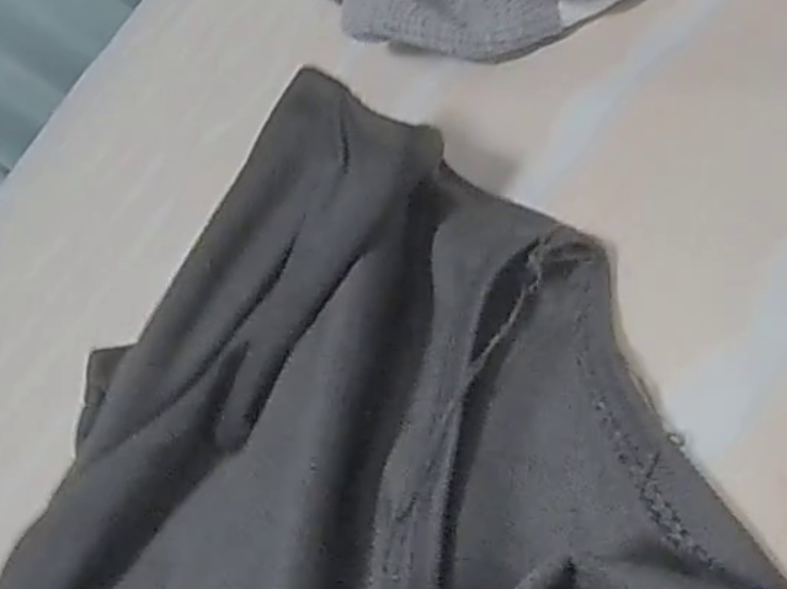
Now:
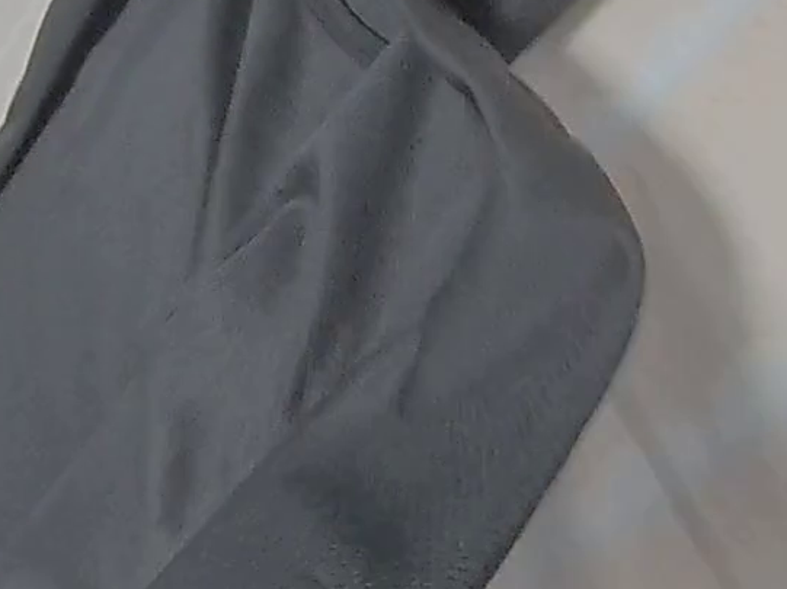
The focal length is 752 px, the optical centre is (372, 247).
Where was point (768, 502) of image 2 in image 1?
out of view
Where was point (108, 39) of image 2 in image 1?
out of view
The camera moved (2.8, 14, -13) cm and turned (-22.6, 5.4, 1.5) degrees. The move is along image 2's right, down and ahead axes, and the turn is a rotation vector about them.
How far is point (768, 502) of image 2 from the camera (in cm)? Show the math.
Same point in image 1: out of view, so can't triangulate
Estimated depth ≈ 13.5 cm
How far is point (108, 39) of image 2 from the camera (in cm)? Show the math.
Same point in image 1: out of view, so can't triangulate
Estimated depth ≈ 36.6 cm
